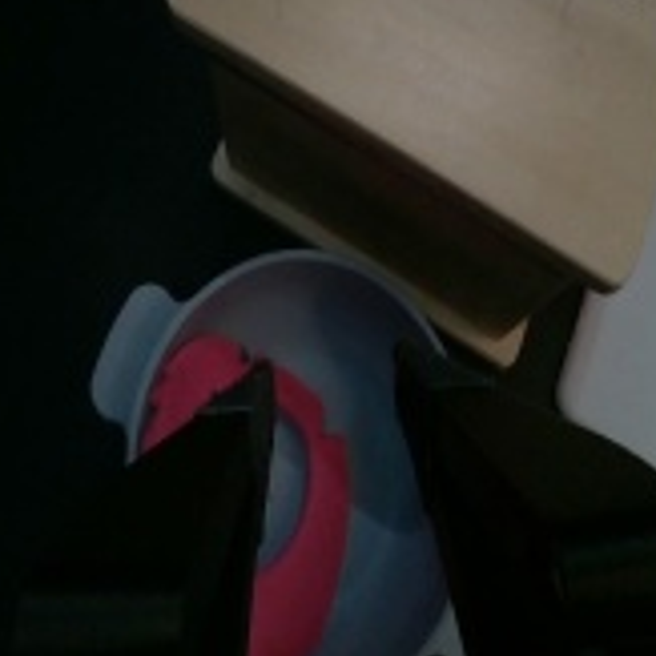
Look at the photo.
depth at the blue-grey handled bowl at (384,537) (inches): 10.6
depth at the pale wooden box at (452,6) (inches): 7.6
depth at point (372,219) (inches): 9.9
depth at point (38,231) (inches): 11.6
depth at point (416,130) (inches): 7.4
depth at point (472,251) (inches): 8.9
